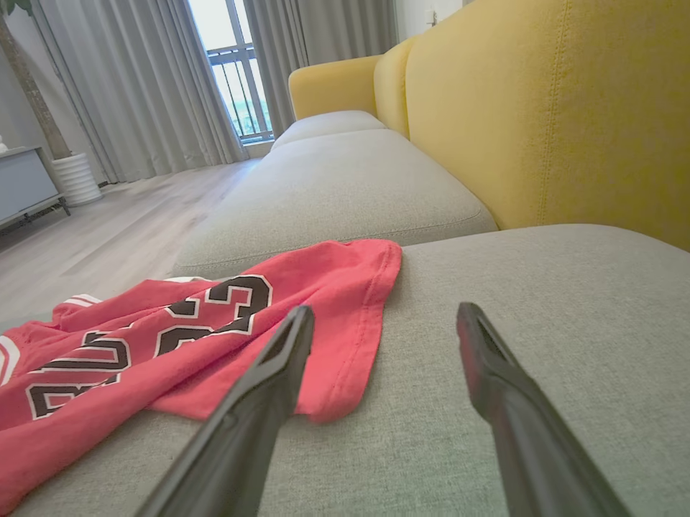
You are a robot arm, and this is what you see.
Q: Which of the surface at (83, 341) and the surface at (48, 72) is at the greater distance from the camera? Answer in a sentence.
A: It's the surface at (48, 72).
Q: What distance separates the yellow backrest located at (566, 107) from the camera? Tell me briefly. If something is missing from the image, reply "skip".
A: Looks like 0.44 m.
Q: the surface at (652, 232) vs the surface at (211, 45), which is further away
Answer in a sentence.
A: The more distant is the surface at (211, 45).
